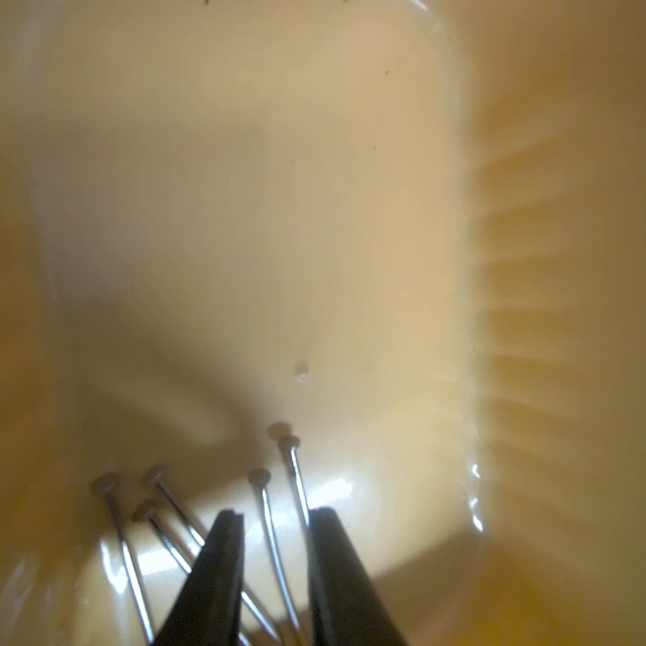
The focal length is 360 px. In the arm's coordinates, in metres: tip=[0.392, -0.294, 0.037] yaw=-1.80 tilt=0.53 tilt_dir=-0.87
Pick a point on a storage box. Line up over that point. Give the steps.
Storage box: pixel (592, 281)
Going straight down, the gripper lands at: (253, 496)
Gap right in the picture ≈ 0.083 m
Gap up in the picture ≈ 0.061 m
Picture right, in the arm's axes = (cos(yaw), sin(yaw)) = (cos(-1.80), sin(-1.80)) = (-0.227, -0.974)
Picture up, in the arm's axes = (-sin(yaw), cos(yaw)) = (0.974, -0.227)
Move = gap right × picture right + gap up × picture up = 0.083 × (-0.227, -0.974) + 0.061 × (0.974, -0.227) = (0.041, -0.095) m
Goal = tip + move = (0.392, -0.294) + (0.041, -0.095) = (0.433, -0.389) m
Distance to move = √(0.041² + (-0.095)²) = 0.103 m
Already lined up (within 0.02 m)? 0.103 ≥ 0.02, so no
